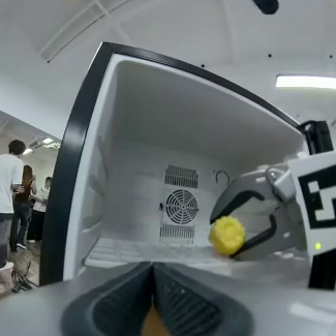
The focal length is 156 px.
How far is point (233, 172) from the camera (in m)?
0.418
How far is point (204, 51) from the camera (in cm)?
175.4
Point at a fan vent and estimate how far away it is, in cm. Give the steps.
Location: (180, 207)
Edge pixels: (172, 193), (191, 221)
Size in pixels = sqrt((191 - 172)^2 + (221 - 193)^2) = 34 px
Actual size ≈ 8.1 cm
Distance = focal length * actual size / size in pixels = 156 * 8.1 / 34 = 37.2 cm
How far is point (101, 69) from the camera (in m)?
0.150
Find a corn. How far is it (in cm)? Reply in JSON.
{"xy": [226, 233], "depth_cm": 18.6}
